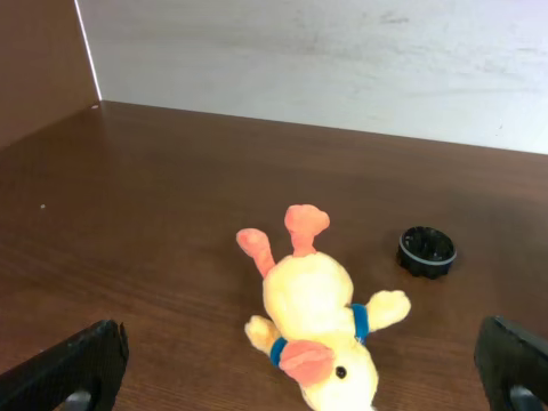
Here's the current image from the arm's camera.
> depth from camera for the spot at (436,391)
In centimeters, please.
24.8 cm
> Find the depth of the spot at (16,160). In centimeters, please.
53.9 cm
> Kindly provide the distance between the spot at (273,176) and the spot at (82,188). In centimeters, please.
23.5 cm
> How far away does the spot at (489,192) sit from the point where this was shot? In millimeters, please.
452 mm
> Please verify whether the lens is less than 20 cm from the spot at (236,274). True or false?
false
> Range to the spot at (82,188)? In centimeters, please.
47.4 cm
